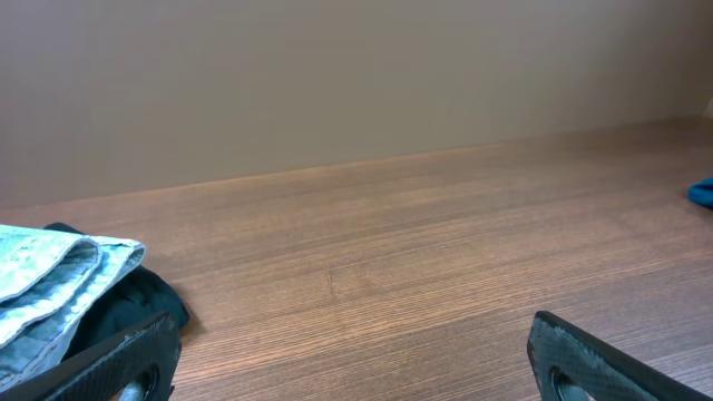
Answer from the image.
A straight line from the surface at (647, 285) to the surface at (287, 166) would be 50.5 centimeters long.
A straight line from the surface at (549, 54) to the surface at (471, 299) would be 52.6 centimeters long.
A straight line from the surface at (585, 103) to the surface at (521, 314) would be 58.8 centimeters long.
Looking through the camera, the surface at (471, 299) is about 34.6 centimeters away.
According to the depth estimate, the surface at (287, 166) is 61.8 centimeters from the camera.
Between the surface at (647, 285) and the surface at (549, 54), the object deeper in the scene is the surface at (549, 54).
